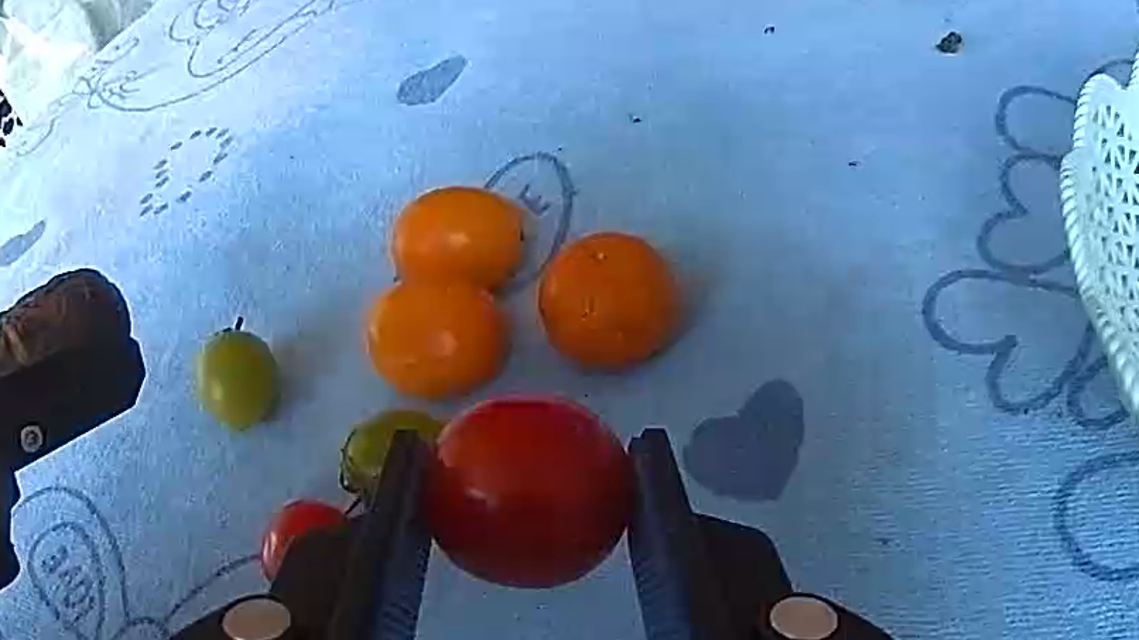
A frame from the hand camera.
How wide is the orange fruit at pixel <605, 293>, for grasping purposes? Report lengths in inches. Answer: 1.5 inches
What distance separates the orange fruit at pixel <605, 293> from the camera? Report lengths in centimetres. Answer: 23.4 centimetres
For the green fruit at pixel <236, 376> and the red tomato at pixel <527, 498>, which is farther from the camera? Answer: the green fruit
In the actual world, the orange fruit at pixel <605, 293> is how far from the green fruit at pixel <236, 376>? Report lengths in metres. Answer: 0.119 metres
